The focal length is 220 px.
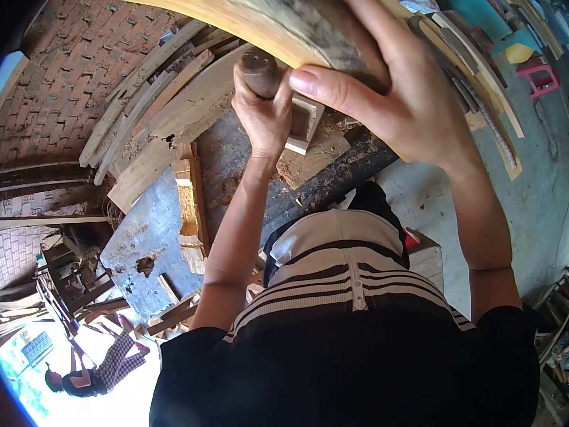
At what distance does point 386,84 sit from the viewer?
10.2cm

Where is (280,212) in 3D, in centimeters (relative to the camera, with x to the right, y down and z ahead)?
(-1.0, -0.3, 61.9)

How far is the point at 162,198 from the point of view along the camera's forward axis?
0.665 metres

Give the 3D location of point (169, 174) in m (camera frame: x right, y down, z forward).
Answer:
(-0.380, -0.129, 0.641)

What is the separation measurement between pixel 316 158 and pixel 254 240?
0.731 ft

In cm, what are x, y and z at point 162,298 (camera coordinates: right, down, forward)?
(-51.0, 34.7, 75.6)

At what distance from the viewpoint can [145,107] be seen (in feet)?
2.744

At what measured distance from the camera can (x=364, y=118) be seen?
10.2 centimetres

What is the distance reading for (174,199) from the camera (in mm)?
660

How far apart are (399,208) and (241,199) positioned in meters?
1.194

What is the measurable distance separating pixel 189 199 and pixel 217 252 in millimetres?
401

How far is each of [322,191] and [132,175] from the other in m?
0.951

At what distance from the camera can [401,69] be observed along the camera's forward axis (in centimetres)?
8.6

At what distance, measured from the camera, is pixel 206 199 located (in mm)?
634

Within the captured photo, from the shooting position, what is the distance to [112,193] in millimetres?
914

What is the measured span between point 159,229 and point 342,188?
0.631 m

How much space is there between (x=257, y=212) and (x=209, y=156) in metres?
0.406

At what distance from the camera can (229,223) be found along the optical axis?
299 millimetres
